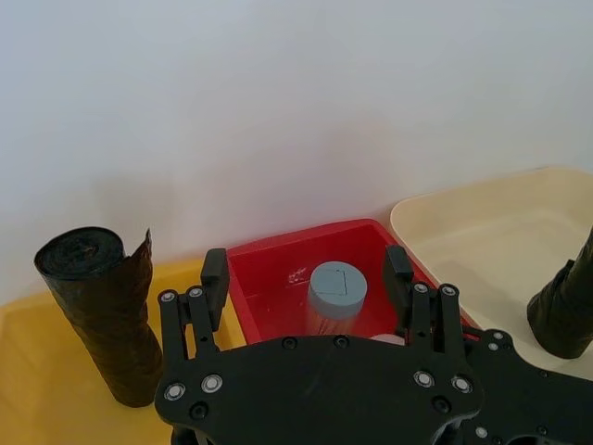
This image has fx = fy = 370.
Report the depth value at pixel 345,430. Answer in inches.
3.4 in
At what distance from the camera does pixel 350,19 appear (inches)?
11.2 in
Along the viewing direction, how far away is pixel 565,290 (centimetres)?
33.3 cm
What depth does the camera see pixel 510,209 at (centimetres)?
52.6 cm
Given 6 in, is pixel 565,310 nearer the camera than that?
no
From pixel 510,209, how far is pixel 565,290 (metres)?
0.220 m
